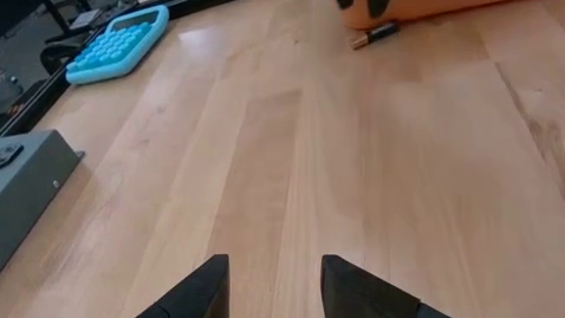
[request] in my own camera frame should I move up or down so I'm pointing straight at the battery located at [376, 34]
[reply] Up.
[request] What lateral offset separates the battery located at [376, 34] from the gripper's fingertips? Roughly is fine. Say it as you would aloud.
[reply] Right by one hundred one millimetres.
[request] distance from camera to the battery located at [376, 34]? Roughly is fine. Say it as you would aloud.
[reply] Three hundred thirty-seven millimetres.
